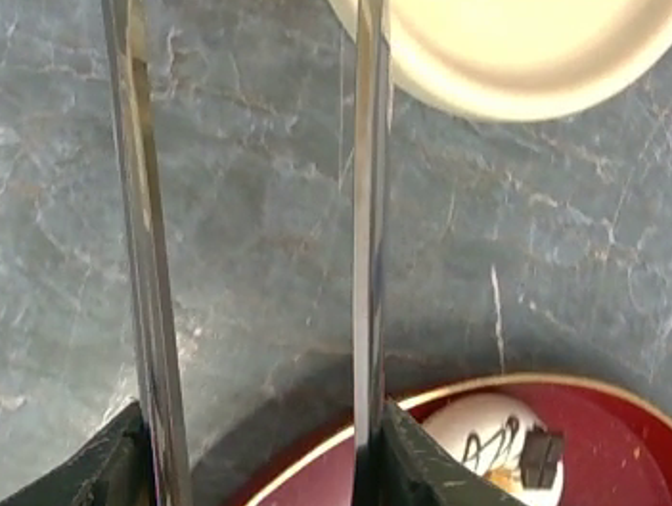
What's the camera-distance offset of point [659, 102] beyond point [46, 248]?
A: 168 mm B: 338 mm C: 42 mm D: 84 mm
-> D
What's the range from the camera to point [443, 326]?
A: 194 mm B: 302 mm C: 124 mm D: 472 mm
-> B
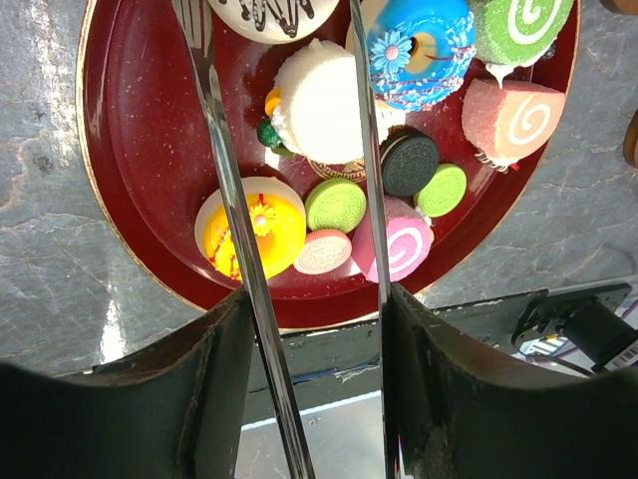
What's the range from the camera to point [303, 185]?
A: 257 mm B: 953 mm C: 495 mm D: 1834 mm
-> A
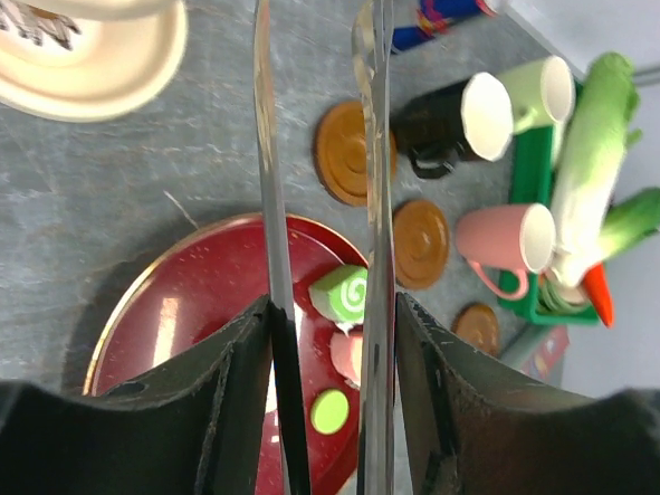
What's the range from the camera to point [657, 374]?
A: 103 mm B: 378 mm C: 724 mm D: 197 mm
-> C
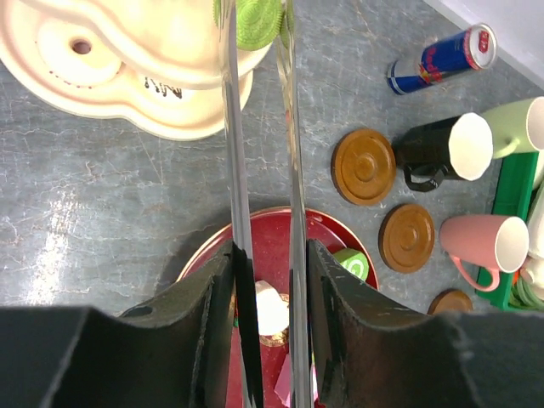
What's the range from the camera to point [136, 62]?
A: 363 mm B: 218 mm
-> B
